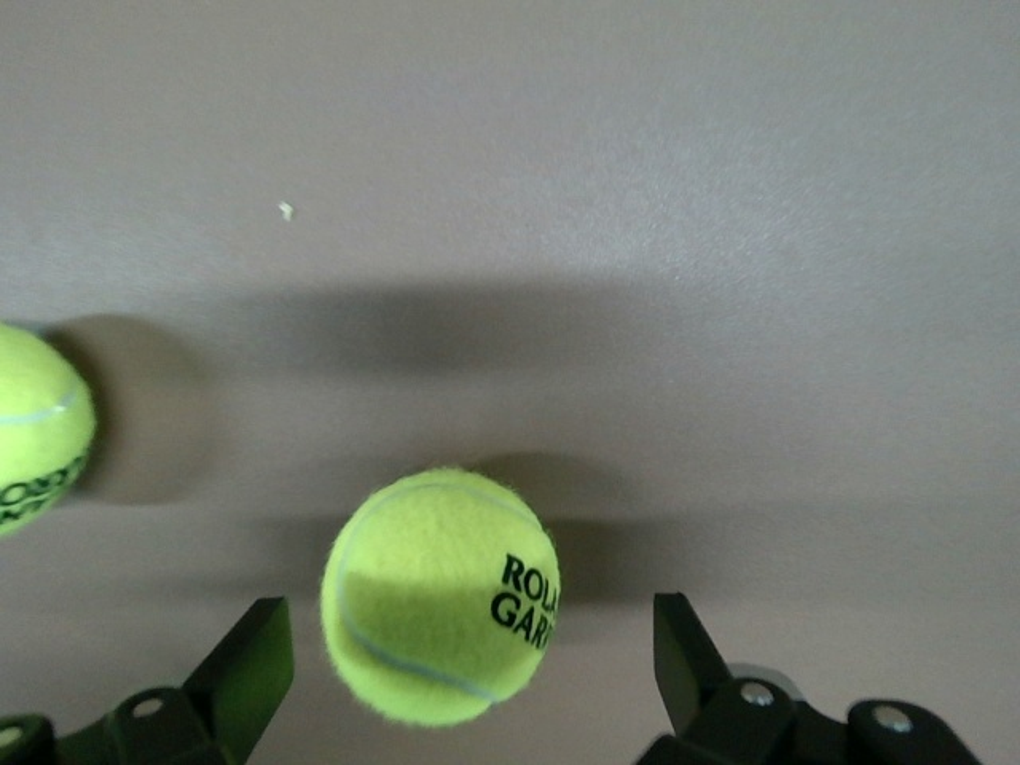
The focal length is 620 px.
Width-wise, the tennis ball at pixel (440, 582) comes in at 6 centimeters.
